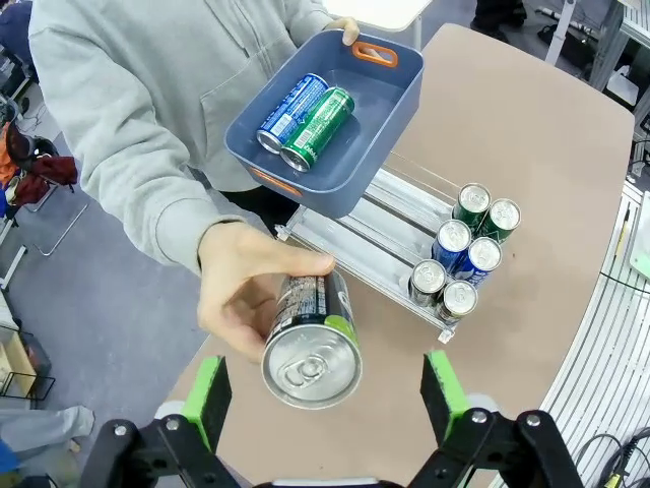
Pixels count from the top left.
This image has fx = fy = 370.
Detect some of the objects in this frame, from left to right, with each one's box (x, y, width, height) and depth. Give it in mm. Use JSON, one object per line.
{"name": "blue soda can", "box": [257, 73, 72, 81], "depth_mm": 500}
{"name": "metal can rack", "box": [277, 169, 180, 175], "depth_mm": 686}
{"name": "green soda can", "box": [280, 87, 74, 85], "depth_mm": 489}
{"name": "blue soda can", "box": [432, 220, 39, 53], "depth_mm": 520}
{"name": "green soda can", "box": [452, 183, 39, 49], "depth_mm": 533}
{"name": "blue soda can", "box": [454, 237, 48, 50], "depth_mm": 505}
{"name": "green soda can", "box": [476, 198, 45, 46], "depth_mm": 517}

